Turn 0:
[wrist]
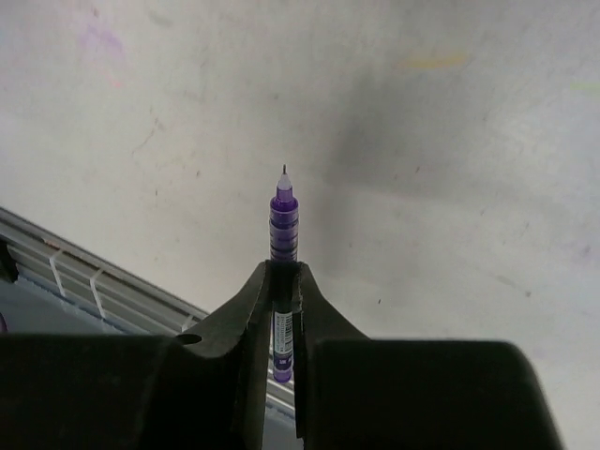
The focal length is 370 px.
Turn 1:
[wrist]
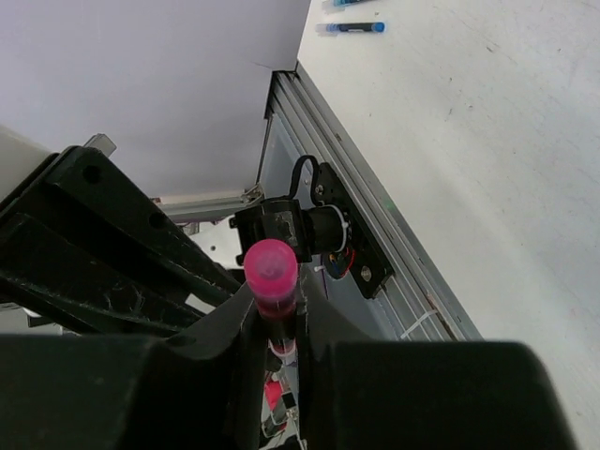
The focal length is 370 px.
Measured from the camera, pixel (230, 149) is 740 millimeters away.
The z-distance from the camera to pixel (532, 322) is 279 millimeters.
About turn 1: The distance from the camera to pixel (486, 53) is 284 millimeters.
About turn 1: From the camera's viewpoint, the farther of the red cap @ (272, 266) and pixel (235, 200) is pixel (235, 200).
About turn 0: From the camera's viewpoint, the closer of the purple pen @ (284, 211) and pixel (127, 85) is the purple pen @ (284, 211).
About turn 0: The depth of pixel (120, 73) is 188 millimeters.
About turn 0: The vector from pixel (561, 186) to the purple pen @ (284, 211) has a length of 111 millimeters.
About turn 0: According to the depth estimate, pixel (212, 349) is 66 millimeters from the camera.
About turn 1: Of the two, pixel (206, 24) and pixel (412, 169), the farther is pixel (206, 24).
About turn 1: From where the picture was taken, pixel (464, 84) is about 307 millimeters away.
